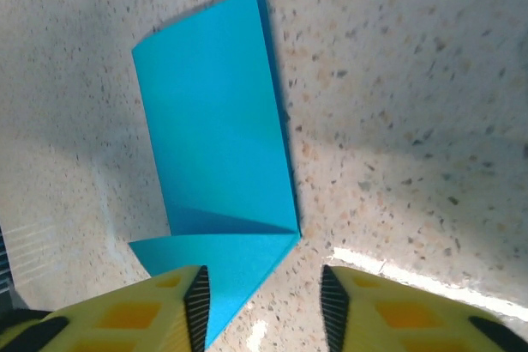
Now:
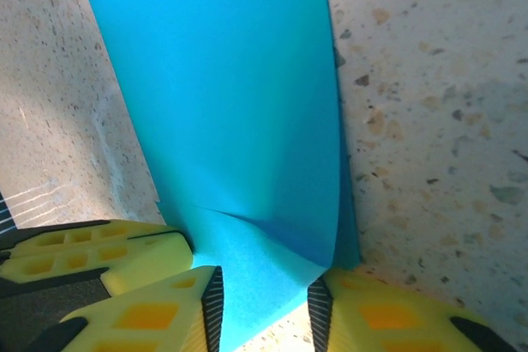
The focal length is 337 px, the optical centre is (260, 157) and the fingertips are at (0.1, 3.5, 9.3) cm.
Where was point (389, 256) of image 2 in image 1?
[316, 231]
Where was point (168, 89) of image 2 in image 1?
[186, 133]
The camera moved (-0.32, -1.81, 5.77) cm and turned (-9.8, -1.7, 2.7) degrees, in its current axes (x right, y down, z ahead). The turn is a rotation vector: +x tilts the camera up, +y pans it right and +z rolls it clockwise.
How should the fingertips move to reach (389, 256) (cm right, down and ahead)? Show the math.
Match in image 1: (316, 231)
Lens distortion: small
With the camera's turn undone = (316, 231) rotated by (9.8, 1.7, -2.7) degrees = (327, 170)
Shift in y = 170 - 256 = -86 px
Pixels from centre = 170 - 157 = 13 px
Depth = (focal length × move down - pixels from centre × move ahead) / shift = (337 × (-1.81) - 13 × 5.77) / (-86) = (-609.97 - 75.01) / (-86) = -684.98 / (-86) = 8.0 cm
Right of the camera = (x - centre x) × depth / focal length = (389 - 260) × 8.0 / 337 = 3.1 cm
Down from the camera = (y - centre y) × depth / focal length = (256 - 157) × 8.0 / 337 = 2.4 cm
From the fingertips = (right, down, depth) - fingertips = (3.1, 2.4, 8.0) - (0.1, 3.5, 9.3) = (3.0, -1.1, -1.3) cm
Between the fingers? maybe
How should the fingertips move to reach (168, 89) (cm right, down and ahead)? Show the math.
Match in image 1: (186, 133)
Lens distortion: small
With the camera's turn undone = (186, 133) rotated by (9.8, 1.7, -2.7) degrees = (192, 78)
Shift in x = 192 - 168 = 24 px
Pixels from centre = 192 - 260 = -68 px
Depth = (focal length × move right - pixels from centre × move ahead) / shift = (337 × (-0.32) - (-68) × 5.77) / 24 = (-107.84 - (-392.36)) / 24 = 284.52 / 24 = 11.9 cm
Right of the camera = (x - centre x) × depth / focal length = (168 - 260) × 11.9 / 337 = -3.2 cm
Down from the camera = (y - centre y) × depth / focal length = (89 - 157) × 11.9 / 337 = -2.4 cm
From the fingertips = (right, down, depth) - fingertips = (-3.2, -2.4, 11.9) - (0.1, 3.5, 9.3) = (-3.3, -5.9, 2.6) cm
Between the fingers? no
